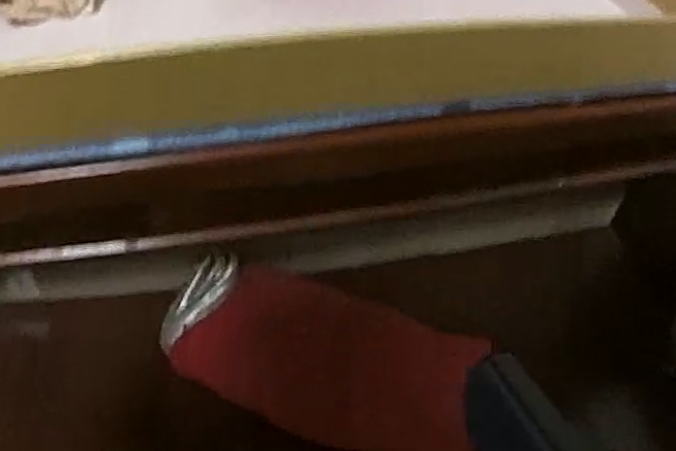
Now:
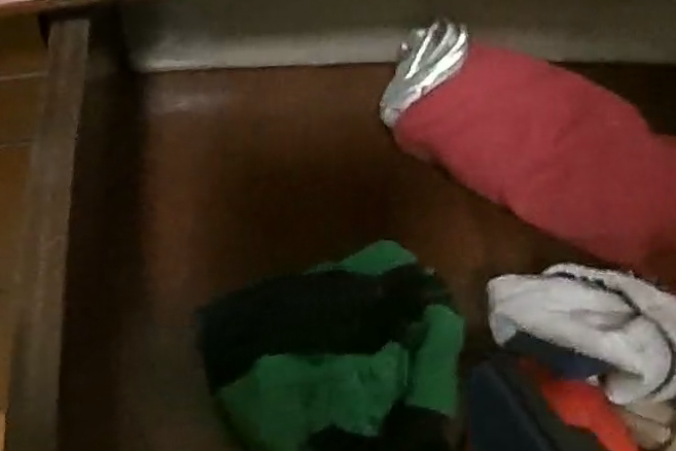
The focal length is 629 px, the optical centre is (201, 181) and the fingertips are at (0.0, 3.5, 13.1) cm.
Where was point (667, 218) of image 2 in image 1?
[425, 425]
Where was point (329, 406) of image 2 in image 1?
out of view
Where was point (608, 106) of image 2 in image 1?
[376, 320]
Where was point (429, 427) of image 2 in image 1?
out of view
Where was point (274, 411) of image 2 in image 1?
out of view
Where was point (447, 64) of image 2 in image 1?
[211, 298]
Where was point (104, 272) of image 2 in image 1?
out of view
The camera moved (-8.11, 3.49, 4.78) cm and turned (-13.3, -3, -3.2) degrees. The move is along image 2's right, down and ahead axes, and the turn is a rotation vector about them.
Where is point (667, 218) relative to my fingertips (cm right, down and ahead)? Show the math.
Same point in image 1: (425, 425)
Lens distortion: too large to triangulate
Depth ≈ 19.6 cm
Right of the camera ≈ 18.2 cm
Down from the camera ≈ 1.5 cm
From the fingertips = (right, down, depth) − fingertips = (18.2, 1.5, 19.6) − (0.0, 3.5, 13.1) = (18.2, -2.0, 6.5) cm
Between the fingers? no
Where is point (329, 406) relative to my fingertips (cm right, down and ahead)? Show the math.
Same point in image 1: out of view, so can't triangulate
Depth ≈ 16.5 cm
Right of the camera ≈ 3.6 cm
Down from the camera ≈ 6.3 cm
From the fingertips = (right, down, depth) − fingertips = (3.6, 6.3, 16.5) − (0.0, 3.5, 13.1) = (3.6, 2.8, 3.4) cm
Between the fingers? no
